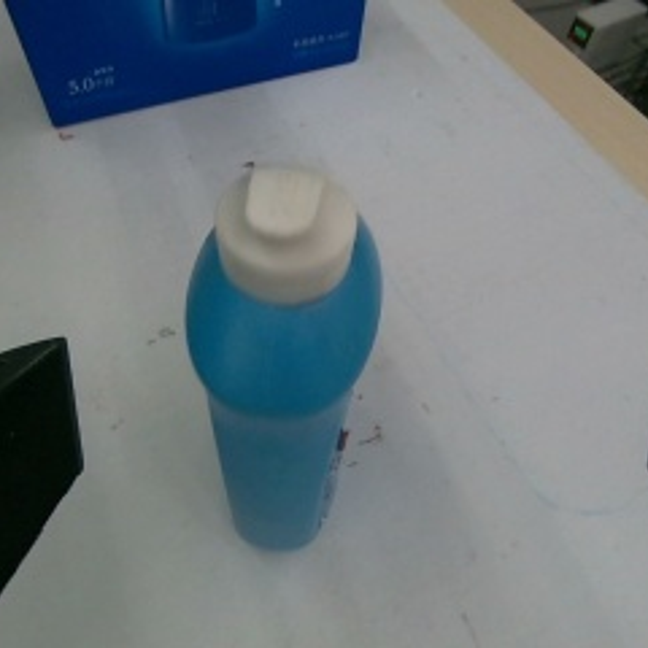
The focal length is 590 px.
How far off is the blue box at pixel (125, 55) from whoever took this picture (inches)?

15.7 inches.

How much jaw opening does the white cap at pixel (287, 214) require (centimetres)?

2.9 centimetres.

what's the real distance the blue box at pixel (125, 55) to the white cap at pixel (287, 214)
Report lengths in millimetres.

343 millimetres.

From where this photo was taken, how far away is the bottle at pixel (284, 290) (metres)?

0.129 metres.

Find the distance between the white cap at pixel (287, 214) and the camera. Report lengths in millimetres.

122 millimetres.

